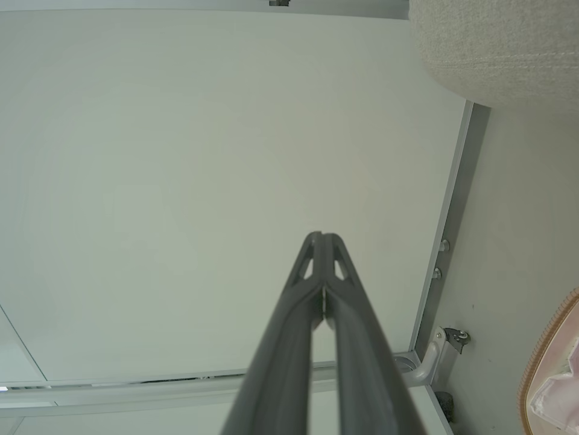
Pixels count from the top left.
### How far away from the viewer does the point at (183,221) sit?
~71.9 centimetres

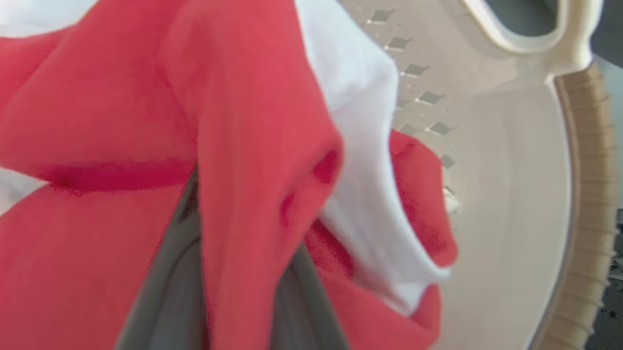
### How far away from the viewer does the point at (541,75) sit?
~13.9 centimetres

